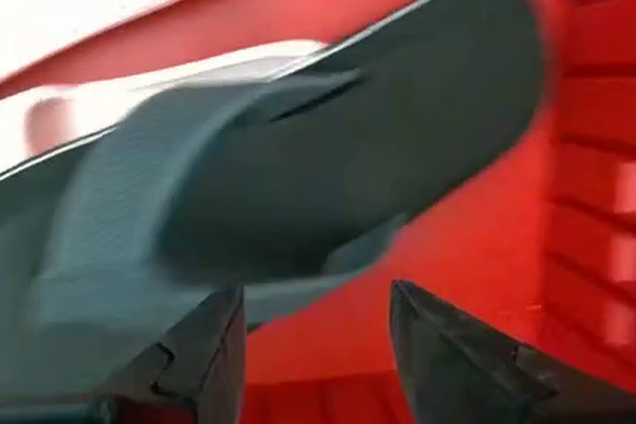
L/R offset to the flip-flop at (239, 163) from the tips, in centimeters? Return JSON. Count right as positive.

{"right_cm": -2.5}

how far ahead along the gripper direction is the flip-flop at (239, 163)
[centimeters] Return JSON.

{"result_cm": 10.4}

